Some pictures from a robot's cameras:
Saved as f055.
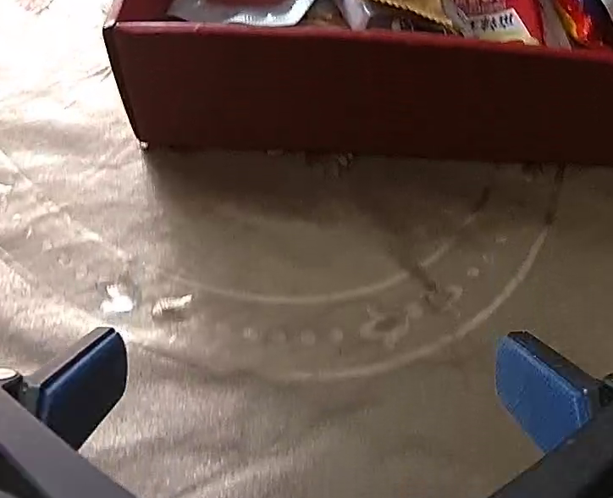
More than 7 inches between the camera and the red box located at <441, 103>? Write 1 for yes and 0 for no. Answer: 1
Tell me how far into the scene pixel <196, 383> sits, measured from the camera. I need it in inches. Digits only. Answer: 8.6
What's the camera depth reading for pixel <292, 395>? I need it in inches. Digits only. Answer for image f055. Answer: 8.5
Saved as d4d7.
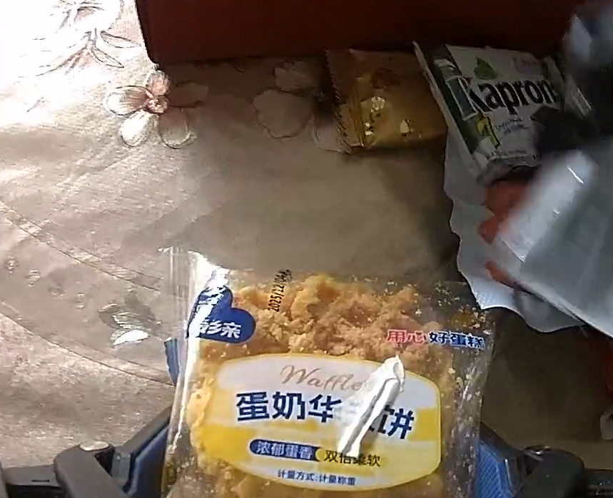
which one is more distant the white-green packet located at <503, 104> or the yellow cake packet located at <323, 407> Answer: white-green packet
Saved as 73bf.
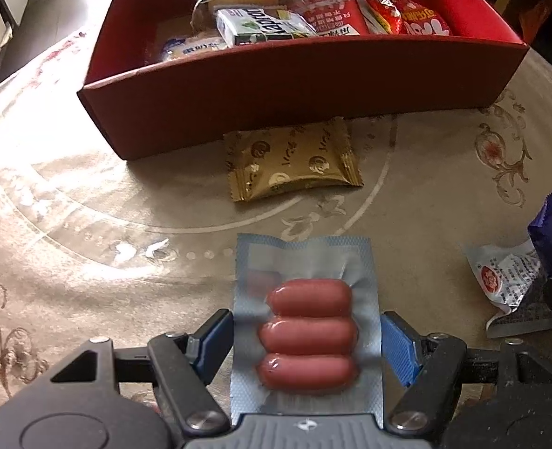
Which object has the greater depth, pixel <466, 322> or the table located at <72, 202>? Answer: table located at <72, 202>
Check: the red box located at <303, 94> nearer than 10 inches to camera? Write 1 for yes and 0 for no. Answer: 1
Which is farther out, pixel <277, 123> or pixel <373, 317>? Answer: pixel <277, 123>
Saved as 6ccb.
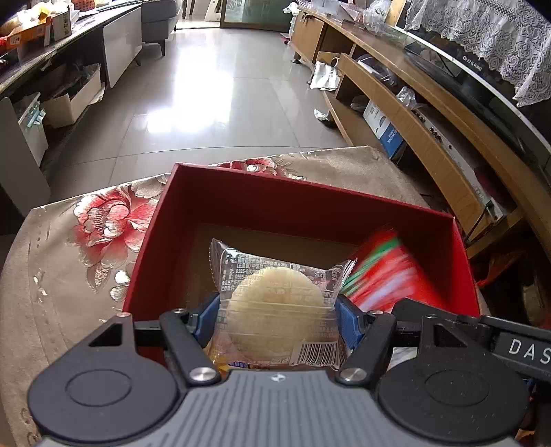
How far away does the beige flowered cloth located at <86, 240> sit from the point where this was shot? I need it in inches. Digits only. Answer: 8.2
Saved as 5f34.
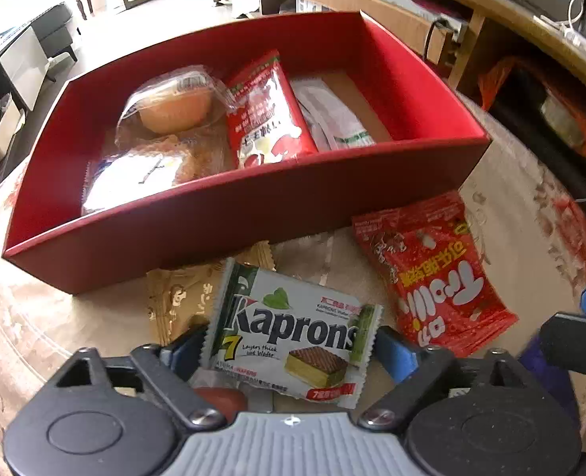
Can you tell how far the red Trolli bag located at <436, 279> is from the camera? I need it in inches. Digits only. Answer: 5.8
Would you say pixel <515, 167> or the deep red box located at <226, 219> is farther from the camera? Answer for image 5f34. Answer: pixel <515, 167>
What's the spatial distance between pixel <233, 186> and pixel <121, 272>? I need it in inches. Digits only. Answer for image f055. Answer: 2.3
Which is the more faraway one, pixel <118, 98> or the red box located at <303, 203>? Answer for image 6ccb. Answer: pixel <118, 98>
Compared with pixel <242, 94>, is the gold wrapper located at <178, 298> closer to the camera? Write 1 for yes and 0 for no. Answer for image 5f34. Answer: 1
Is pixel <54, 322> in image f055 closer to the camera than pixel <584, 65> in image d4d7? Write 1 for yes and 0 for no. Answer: 0
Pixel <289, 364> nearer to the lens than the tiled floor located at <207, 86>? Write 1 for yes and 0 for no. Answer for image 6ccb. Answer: 1
